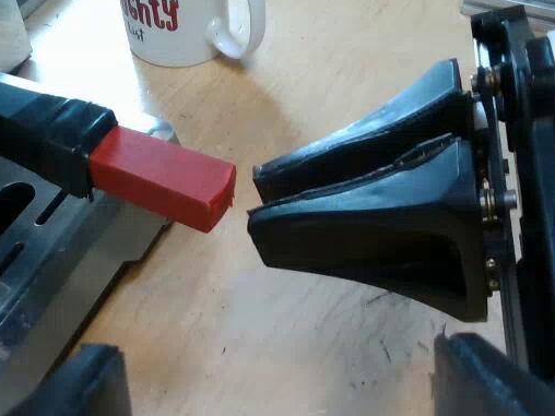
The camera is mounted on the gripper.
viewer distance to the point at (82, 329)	35.2 centimeters
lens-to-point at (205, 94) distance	48.9 centimeters
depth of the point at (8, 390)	28.6 centimeters
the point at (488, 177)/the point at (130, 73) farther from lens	the point at (130, 73)
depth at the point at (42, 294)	30.4 centimeters
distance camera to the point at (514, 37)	20.7 centimeters
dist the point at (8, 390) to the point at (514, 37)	24.4 centimeters
